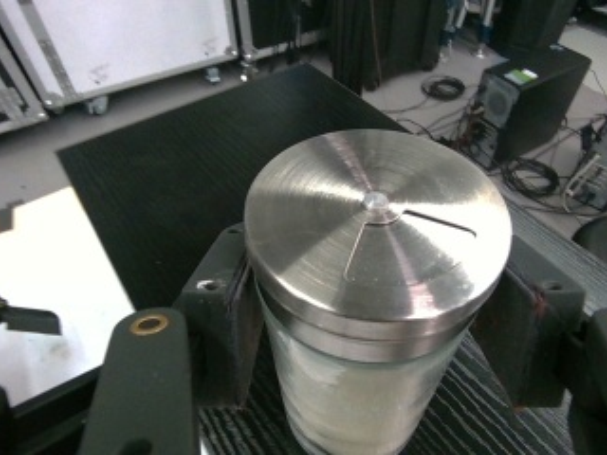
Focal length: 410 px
- deeper of the spot at pixel (458, 46) and the spot at pixel (427, 133): spot at pixel (458, 46)
- sensor-to-spot at pixel (0, 21) distance (meters): 1.4
- camera range to the spot at pixel (376, 90) (meters): 2.0
- the spot at pixel (124, 78) to the spot at pixel (458, 46) dist (meters): 1.8
- depth of the spot at pixel (264, 110) (meters): 0.3
